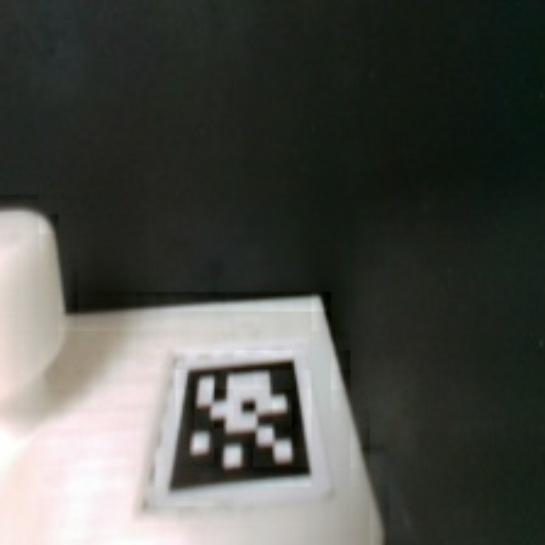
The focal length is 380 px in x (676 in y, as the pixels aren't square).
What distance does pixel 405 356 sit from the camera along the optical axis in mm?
96

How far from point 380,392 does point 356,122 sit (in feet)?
0.128

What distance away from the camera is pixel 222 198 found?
8.4 cm

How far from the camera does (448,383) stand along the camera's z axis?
0.098 metres

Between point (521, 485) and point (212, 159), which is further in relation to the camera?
point (521, 485)

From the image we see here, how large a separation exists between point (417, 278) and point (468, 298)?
0.014 metres

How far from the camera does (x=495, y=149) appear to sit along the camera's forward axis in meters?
0.088

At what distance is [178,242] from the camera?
0.085 metres

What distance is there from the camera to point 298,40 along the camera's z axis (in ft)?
0.259

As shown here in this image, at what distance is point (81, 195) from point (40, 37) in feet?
0.060

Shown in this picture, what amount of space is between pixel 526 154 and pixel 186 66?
0.077 meters

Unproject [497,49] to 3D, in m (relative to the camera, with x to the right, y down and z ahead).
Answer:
(0.048, -0.027, 0.083)

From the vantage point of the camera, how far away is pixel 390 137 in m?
0.085

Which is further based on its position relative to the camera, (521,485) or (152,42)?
(521,485)

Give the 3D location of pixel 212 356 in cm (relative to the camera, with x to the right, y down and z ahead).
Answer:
(-1.2, 0.9, 7.3)

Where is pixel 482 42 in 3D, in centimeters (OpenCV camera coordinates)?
(4.4, -2.7, 8.3)

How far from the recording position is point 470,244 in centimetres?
9.1

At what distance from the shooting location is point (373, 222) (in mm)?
88

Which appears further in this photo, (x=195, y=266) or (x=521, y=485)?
(x=521, y=485)

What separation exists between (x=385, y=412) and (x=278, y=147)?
0.156 ft

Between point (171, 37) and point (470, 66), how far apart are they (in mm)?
63
